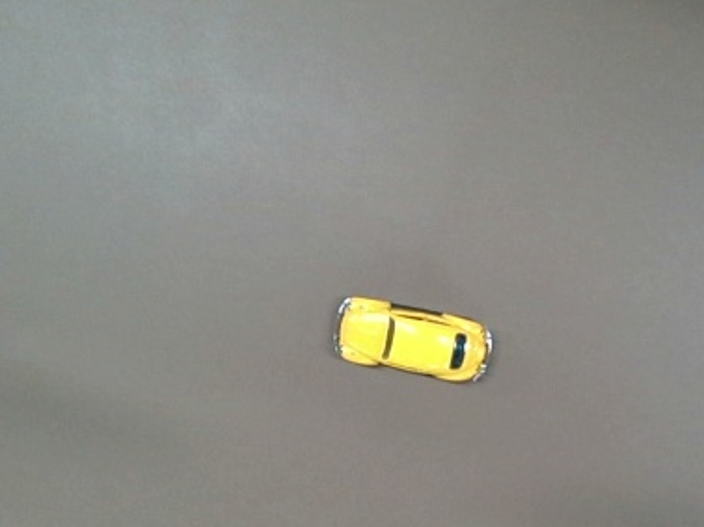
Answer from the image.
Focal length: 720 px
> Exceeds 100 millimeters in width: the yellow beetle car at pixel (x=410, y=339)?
No.
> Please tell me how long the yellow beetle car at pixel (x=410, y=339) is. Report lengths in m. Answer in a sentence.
From one end to the other, the yellow beetle car at pixel (x=410, y=339) is roughly 0.111 meters.
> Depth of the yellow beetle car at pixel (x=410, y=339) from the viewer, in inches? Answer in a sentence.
The yellow beetle car at pixel (x=410, y=339) lies at roughly 19.5 inches from the camera.
